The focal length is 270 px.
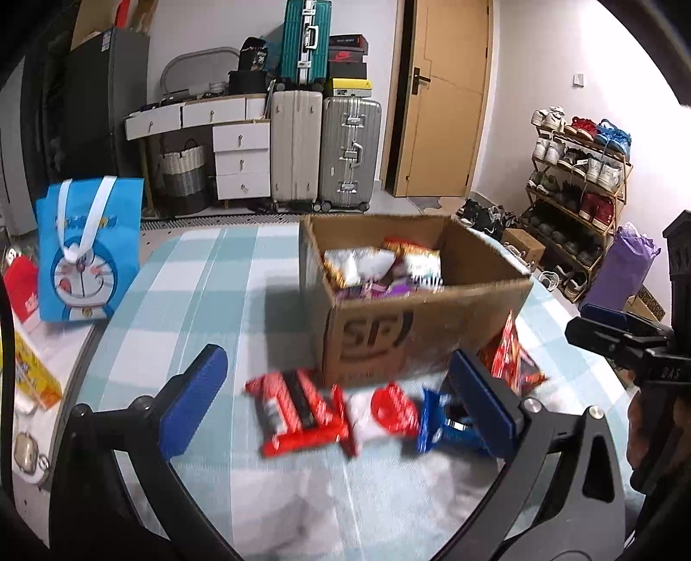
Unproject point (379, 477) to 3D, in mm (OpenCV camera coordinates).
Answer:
(46, 226, 225)

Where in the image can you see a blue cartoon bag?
(87, 255)

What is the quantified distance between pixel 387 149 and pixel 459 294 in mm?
3107

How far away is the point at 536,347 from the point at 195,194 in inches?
105.85

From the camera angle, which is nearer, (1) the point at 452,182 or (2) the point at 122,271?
(2) the point at 122,271

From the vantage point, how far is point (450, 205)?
3.06m

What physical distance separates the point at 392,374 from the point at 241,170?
7.736 ft

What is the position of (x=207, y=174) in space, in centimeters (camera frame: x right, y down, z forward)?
(-129.2, -97.5, 228.3)

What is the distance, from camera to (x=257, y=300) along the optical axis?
0.45 m

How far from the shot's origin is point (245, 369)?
1.092 feet

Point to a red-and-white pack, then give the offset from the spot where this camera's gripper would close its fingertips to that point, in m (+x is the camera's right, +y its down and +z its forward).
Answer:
[389,410], offset (0.057, 0.118, 0.131)

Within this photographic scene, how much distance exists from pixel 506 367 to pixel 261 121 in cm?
237.9

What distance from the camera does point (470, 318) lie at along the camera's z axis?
0.28 meters

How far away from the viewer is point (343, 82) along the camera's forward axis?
6.372ft

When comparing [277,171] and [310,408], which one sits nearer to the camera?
[310,408]

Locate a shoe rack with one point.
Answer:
[579,181]

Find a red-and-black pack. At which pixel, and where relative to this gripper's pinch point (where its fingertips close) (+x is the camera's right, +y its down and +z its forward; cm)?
(298,410), offset (-4.2, 11.5, 12.8)

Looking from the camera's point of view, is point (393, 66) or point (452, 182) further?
point (452, 182)

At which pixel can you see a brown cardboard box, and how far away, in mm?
(415, 328), 271 mm

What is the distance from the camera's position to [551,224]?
73.66 inches

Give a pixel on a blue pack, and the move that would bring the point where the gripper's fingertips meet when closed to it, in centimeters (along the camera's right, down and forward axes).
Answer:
(445,432), offset (12.3, 14.7, 11.4)

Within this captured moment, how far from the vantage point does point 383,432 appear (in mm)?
240

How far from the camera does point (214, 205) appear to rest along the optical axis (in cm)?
243.2
